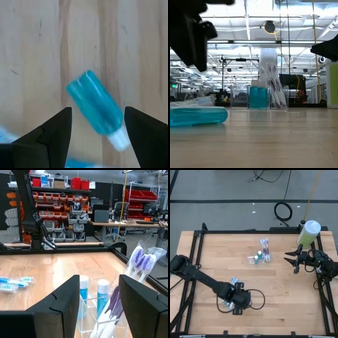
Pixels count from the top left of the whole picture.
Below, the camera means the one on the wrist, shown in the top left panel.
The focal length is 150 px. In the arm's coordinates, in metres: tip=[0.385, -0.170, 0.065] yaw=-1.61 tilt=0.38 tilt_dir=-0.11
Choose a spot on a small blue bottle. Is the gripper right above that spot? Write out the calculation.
Small blue bottle: at (97, 108)
Going straight down, the gripper lands at: (92, 105)
Gap right in the image ≈ 0.006 m
Gap up in the image ≈ -0.003 m
Image right, in the arm's axes = (cos(yaw), sin(yaw)) = (cos(-1.61), sin(-1.61)) = (-0.039, -0.999)
Image up, in the arm's axes = (-sin(yaw), cos(yaw)) = (0.999, -0.039)
Move = gap right · image right + gap up · image up = 0.006 · (-0.039, -0.999) + (-0.003) · (0.999, -0.039) = (-0.003, -0.006) m
Goal = tip + move = (0.385, -0.170) + (-0.003, -0.006) = (0.382, -0.176) m
Length of the move = √((-0.003)² + (-0.006)²) = 0.007 m
Lined up (within 0.02 m)? 0.007 < 0.02, so yes
